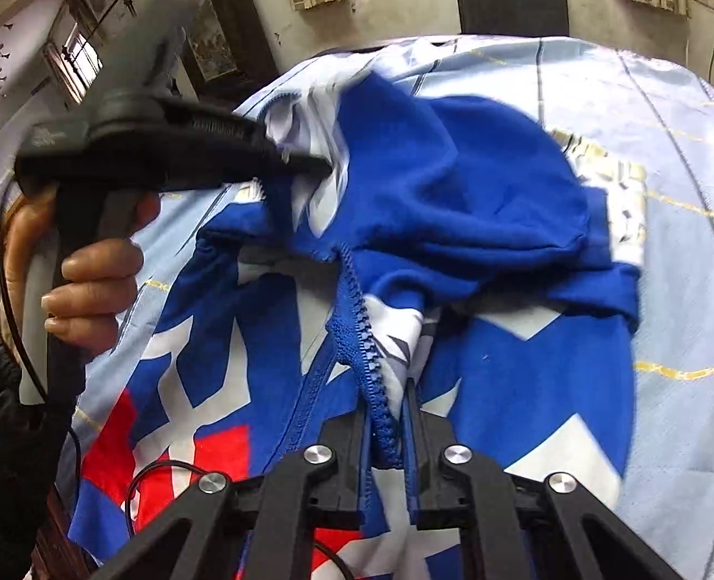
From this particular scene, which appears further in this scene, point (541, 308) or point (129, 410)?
point (129, 410)

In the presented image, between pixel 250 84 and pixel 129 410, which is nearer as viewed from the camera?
pixel 129 410

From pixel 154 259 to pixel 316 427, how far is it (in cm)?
28.2

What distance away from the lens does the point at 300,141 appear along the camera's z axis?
0.191 m

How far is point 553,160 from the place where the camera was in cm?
17.1

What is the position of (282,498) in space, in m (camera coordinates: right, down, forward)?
(-0.017, 0.044, 0.061)

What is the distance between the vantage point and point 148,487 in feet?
0.534

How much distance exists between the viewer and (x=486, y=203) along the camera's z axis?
17.0 cm

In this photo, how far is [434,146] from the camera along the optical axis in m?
0.177

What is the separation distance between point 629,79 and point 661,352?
18.76 inches

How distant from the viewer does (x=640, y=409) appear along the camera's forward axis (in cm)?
11.8

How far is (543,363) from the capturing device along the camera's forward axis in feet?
0.488

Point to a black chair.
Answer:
[512,3]

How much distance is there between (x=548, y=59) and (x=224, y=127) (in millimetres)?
535

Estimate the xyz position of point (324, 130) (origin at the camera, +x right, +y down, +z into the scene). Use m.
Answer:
(-0.021, -0.098, 0.191)

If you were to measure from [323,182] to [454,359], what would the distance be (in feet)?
0.412

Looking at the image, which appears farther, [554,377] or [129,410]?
[129,410]

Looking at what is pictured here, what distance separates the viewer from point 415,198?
0.160m
